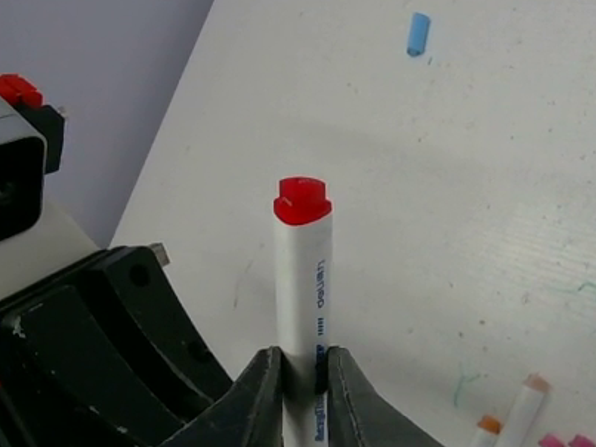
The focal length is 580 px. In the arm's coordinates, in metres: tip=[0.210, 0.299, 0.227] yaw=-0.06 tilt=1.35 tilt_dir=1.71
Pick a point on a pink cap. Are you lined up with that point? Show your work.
Pink cap: pixel (549, 443)
Spot straight below the gripper: (591, 425)
Gap right in the picture ~ -0.020 m
Gap up in the picture ~ -0.008 m
Picture right, in the arm's axes = (cos(yaw), sin(yaw)) = (cos(-0.06), sin(-0.06)) = (0.998, -0.060)
Picture up, in the arm's axes = (-sin(yaw), cos(yaw)) = (0.060, 0.998)
Move = gap right * picture right + gap up * picture up = -0.020 * (0.998, -0.060) + (-0.008) * (0.060, 0.998) = (-0.020, -0.007) m
Target = tip + move = (0.210, 0.299) + (-0.020, -0.007) = (0.190, 0.292) m
Length of the move = sqrt((-0.020)**2 + (-0.007)**2) = 0.021 m
Lined up (within 0.02 m)? 0.021 >= 0.02, so no
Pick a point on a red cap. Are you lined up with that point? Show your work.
Red cap: pixel (302, 203)
Spot straight below the gripper: (591, 425)
Gap right in the picture ~ 0.026 m, ignoring height (the point only appears left of the landing spot because of the viewpoint)
Gap up in the picture ~ 0.019 m
Picture right, in the arm's axes = (cos(yaw), sin(yaw)) = (cos(-0.06), sin(-0.06)) = (0.998, -0.060)
Picture up, in the arm's axes = (-sin(yaw), cos(yaw)) = (0.060, 0.998)
Move = gap right * picture right + gap up * picture up = 0.026 * (0.998, -0.060) + 0.019 * (0.060, 0.998) = (0.027, 0.017) m
Target = tip + move = (0.210, 0.299) + (0.027, 0.017) = (0.237, 0.316) m
Length of the move = sqrt(0.027**2 + 0.017**2) = 0.032 m
Lined up (within 0.02 m)? 0.032 >= 0.02, so no
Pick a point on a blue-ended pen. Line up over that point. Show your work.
Blue-ended pen: pixel (420, 21)
Spot straight below the gripper: (591, 425)
Gap right in the picture ~ -0.065 m
Gap up in the picture ~ 0.307 m
Picture right, in the arm's axes = (cos(yaw), sin(yaw)) = (cos(-0.06), sin(-0.06)) = (0.998, -0.060)
Picture up, in the arm's axes = (-sin(yaw), cos(yaw)) = (0.060, 0.998)
Move = gap right * picture right + gap up * picture up = -0.065 * (0.998, -0.060) + 0.307 * (0.060, 0.998) = (-0.046, 0.310) m
Target = tip + move = (0.210, 0.299) + (-0.046, 0.310) = (0.164, 0.609) m
Length of the move = sqrt((-0.046)**2 + 0.310**2) = 0.313 m
Lined up before moving (within 0.02 m)? 0.313 >= 0.02, so no
